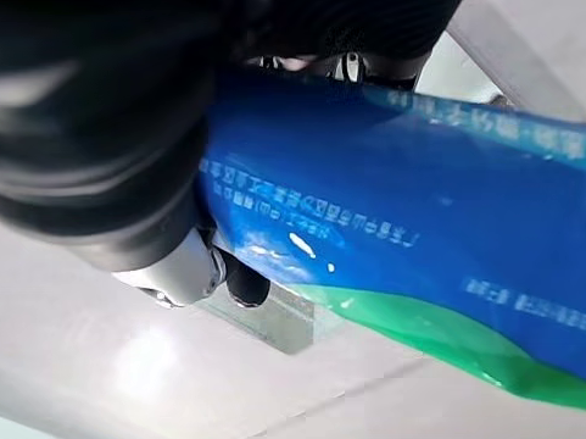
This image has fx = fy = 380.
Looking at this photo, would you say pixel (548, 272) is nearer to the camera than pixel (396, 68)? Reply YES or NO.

YES

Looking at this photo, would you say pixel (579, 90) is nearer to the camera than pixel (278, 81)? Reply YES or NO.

NO

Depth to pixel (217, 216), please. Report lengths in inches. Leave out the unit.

3.5

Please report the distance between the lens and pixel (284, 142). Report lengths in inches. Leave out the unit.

3.4

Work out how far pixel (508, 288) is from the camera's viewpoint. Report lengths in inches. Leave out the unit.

2.9

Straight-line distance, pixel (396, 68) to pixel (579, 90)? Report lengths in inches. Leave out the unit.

20.7

